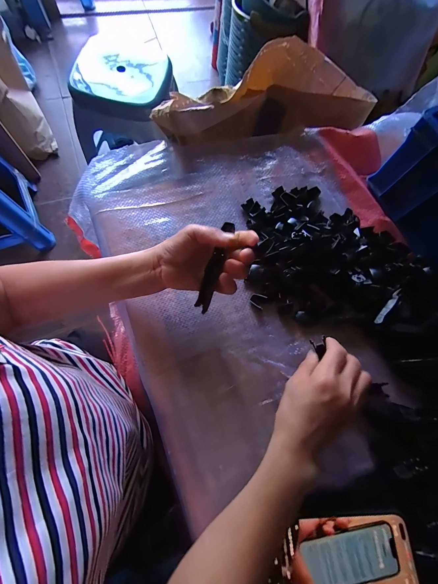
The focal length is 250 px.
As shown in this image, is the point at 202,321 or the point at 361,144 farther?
the point at 361,144

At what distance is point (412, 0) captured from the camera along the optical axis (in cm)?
82.0

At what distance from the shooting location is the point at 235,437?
0.311 m

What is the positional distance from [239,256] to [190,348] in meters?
0.144

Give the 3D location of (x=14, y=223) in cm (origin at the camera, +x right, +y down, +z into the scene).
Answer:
(-74.6, -24.9, 92.7)

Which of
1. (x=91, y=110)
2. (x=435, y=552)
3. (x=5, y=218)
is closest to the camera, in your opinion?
(x=435, y=552)

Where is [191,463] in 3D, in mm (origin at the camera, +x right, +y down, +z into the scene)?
(-32, 201, 298)

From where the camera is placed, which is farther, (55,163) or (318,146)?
(55,163)

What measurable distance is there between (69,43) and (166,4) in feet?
2.331

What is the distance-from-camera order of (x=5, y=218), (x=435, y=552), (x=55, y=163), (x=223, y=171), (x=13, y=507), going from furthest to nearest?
1. (x=55, y=163)
2. (x=5, y=218)
3. (x=223, y=171)
4. (x=435, y=552)
5. (x=13, y=507)

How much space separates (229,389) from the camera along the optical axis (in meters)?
0.330

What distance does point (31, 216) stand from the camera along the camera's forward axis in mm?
1017

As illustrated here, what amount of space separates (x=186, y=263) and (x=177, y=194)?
163mm

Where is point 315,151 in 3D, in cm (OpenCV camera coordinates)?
(17.0, -24.7, 44.6)

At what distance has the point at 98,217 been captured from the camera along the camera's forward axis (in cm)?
37.8

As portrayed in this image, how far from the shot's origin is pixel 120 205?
1.256 feet

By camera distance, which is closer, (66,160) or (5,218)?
(5,218)

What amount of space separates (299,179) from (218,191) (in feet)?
0.473

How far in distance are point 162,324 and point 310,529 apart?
0.288m

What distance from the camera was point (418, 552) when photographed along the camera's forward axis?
0.273 meters

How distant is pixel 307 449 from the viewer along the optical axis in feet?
0.794

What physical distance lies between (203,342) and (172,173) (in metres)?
0.268

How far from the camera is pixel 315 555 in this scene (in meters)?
0.274
